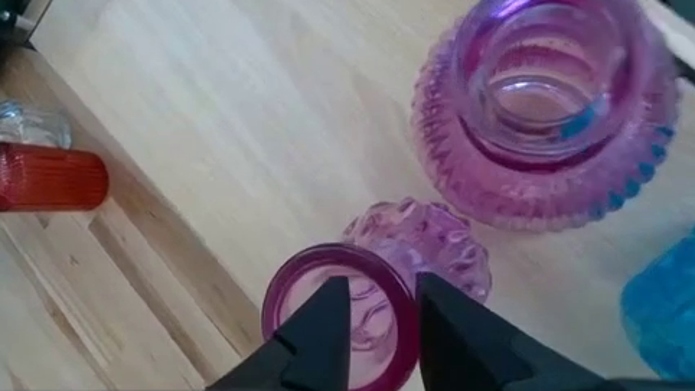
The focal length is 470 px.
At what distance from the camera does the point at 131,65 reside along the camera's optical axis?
0.26 metres

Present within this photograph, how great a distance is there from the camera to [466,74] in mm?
91

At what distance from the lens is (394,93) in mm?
214

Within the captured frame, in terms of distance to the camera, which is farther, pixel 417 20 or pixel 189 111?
pixel 189 111

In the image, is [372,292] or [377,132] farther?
[377,132]

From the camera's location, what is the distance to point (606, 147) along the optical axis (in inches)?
3.61

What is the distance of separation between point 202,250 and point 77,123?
0.19m

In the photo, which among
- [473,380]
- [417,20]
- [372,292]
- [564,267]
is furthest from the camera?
[417,20]

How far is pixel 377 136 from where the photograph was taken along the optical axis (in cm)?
21.6

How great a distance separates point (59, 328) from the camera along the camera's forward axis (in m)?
0.47

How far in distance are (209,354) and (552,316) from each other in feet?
1.04

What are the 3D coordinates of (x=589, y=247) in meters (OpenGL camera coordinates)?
(0.095, -0.021, -0.185)

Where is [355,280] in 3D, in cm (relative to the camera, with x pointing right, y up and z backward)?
(0.2, -2.1, -11.3)

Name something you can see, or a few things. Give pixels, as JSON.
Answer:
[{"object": "taller purple vase", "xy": [538, 98]}, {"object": "small pink vase", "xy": [436, 243]}]

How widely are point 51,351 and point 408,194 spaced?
0.46 m

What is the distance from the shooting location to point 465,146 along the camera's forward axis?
0.10m

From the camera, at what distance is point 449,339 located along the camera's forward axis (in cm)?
7.9

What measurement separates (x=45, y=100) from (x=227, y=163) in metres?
0.36
